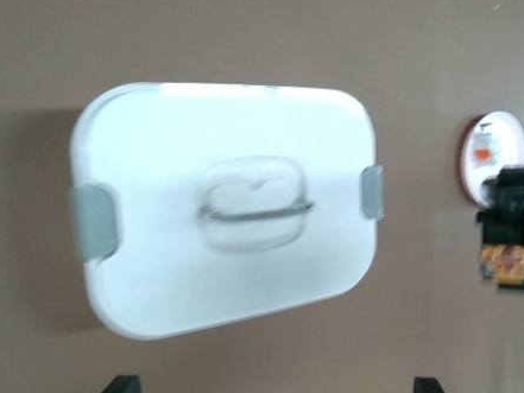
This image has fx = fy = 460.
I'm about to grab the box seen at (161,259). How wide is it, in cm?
33.5 cm.
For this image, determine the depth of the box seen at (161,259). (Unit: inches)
17.0 in.
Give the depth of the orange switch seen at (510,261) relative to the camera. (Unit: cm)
27.4 cm.
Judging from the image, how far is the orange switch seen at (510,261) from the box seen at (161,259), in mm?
303 mm.
